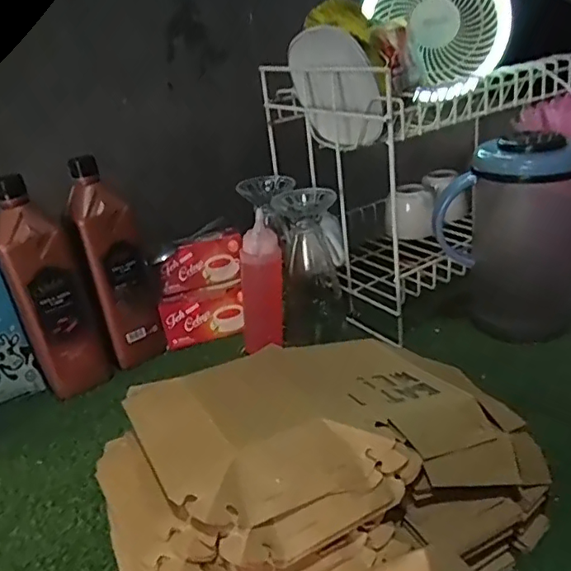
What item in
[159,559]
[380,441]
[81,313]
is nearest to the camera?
[159,559]

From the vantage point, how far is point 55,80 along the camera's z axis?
1760 millimetres

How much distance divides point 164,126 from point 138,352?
1102 millimetres

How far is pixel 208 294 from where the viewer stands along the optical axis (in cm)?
74.4

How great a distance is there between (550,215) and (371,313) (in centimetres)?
25.2

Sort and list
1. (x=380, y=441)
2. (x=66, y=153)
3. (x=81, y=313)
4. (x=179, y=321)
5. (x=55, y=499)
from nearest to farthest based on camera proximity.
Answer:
(x=380, y=441) < (x=55, y=499) < (x=81, y=313) < (x=179, y=321) < (x=66, y=153)

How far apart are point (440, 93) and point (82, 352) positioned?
0.56 meters

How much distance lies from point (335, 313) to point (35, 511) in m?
0.42

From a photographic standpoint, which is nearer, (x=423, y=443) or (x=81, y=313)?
(x=423, y=443)

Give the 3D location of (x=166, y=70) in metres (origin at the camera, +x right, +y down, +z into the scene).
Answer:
(-0.420, -0.758, 1.972)

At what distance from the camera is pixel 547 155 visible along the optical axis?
561 mm

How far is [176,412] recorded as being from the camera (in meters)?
0.43

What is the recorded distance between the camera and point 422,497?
39.1cm

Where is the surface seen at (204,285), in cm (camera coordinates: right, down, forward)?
(-11.0, 0.1, 75.7)

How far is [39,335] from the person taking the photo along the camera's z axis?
645 millimetres

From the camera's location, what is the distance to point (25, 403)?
2.269 feet

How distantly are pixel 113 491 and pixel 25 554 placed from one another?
0.437 feet

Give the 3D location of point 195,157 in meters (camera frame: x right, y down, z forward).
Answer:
(-0.274, -0.393, 1.714)

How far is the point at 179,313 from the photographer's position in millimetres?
735

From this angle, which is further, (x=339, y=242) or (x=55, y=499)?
(x=339, y=242)

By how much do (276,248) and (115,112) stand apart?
1.24m

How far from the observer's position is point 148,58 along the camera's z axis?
1953mm

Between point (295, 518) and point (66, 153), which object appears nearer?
point (295, 518)
